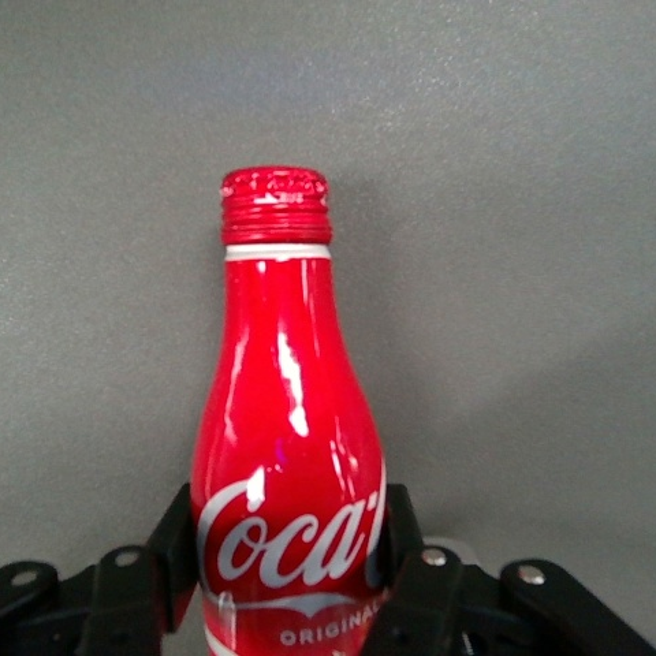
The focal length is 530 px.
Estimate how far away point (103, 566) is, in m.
0.10
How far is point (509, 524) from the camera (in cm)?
17.1
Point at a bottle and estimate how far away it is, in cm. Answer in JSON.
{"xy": [289, 461], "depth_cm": 11.7}
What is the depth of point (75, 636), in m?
0.08
